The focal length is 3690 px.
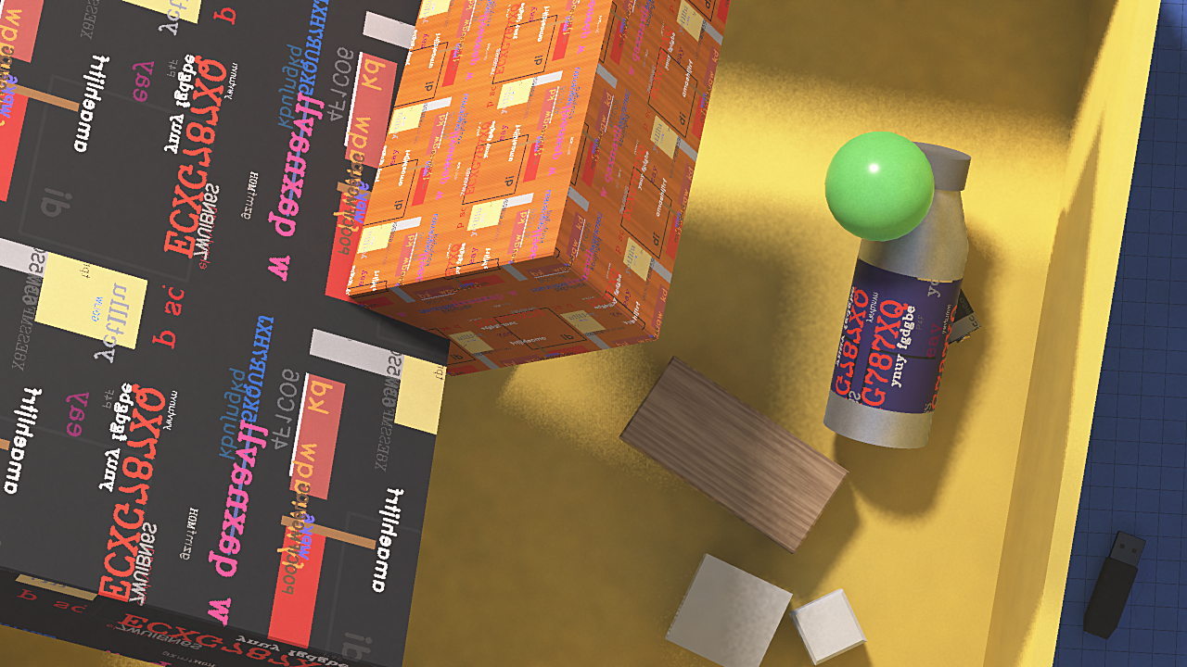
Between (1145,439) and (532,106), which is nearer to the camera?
(532,106)

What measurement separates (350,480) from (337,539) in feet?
0.078

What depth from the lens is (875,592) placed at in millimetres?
1536

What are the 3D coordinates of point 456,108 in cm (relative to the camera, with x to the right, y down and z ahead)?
(-5.0, -8.3, 135.5)

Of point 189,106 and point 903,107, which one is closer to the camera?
point 189,106

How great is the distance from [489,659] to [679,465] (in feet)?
0.380

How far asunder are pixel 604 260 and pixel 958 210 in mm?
234

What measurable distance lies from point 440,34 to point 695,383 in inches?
8.22

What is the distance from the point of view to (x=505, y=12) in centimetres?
136.6

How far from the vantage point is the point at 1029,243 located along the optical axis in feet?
5.065

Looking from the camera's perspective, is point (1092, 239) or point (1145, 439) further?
point (1145, 439)

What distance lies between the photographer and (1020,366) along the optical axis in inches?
60.66

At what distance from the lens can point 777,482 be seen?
150.8 centimetres

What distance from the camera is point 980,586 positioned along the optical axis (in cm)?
153.5

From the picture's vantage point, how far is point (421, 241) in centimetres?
132.9

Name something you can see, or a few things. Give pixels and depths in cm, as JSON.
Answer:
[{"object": "block", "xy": [733, 455], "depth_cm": 150.9}, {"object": "bottle", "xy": [902, 320], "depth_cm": 148.5}]

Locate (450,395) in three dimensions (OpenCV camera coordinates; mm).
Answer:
(-60, 26, 1541)

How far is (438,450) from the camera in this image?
1540mm
